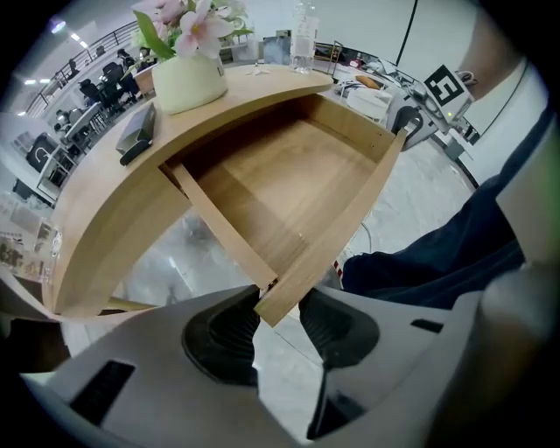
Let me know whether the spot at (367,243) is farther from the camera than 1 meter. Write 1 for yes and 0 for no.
0
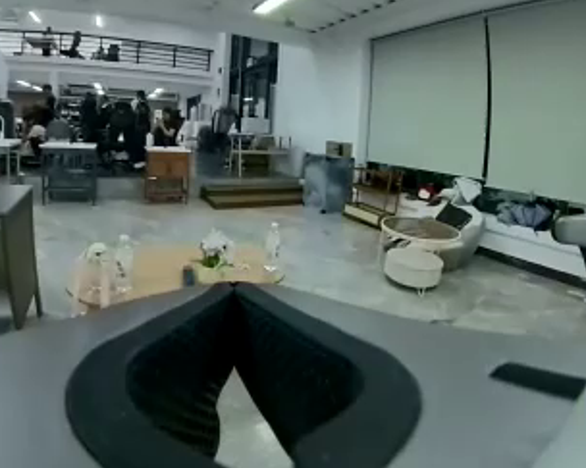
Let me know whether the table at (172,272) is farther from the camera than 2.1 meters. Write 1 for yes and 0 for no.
0
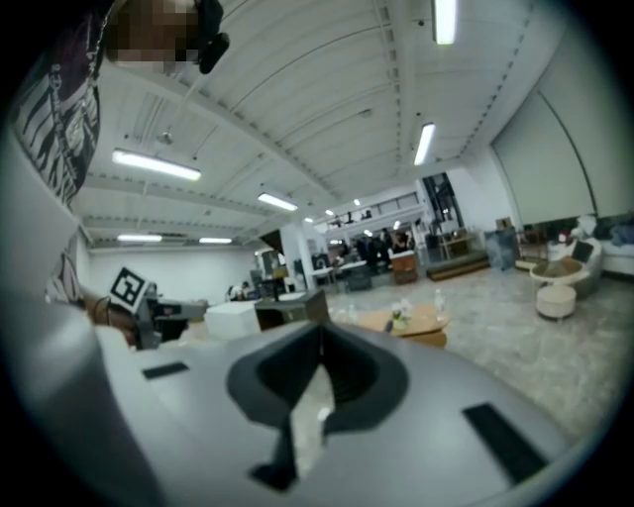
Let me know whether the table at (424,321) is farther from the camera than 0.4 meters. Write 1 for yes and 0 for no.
1
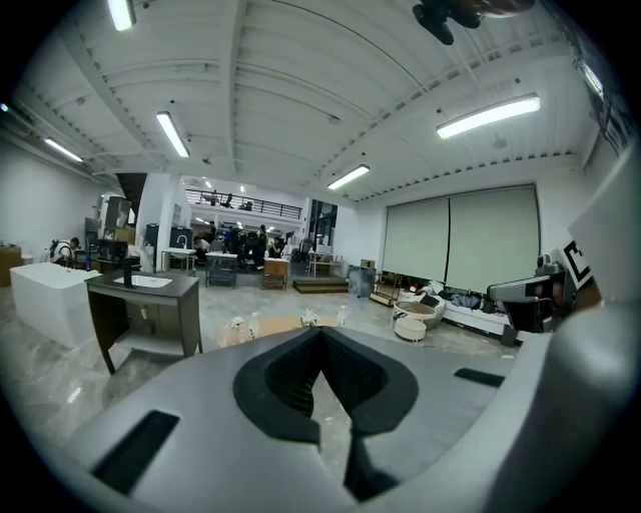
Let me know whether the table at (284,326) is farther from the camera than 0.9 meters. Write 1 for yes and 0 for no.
1
